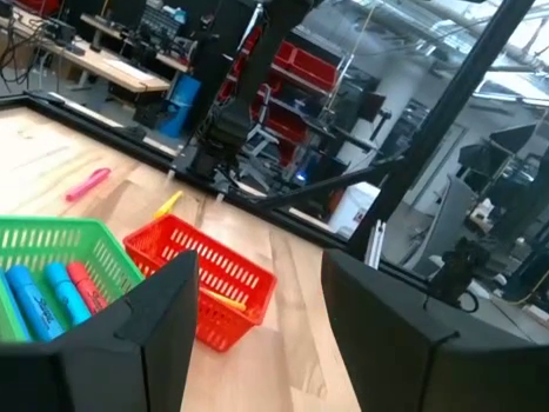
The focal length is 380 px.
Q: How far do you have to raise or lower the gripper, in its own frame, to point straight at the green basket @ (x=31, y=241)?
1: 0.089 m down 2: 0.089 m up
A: 1
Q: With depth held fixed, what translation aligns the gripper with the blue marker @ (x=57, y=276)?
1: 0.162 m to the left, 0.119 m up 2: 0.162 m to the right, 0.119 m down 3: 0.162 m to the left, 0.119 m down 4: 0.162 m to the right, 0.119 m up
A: 3
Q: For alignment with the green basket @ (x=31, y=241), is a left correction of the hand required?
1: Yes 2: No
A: 1
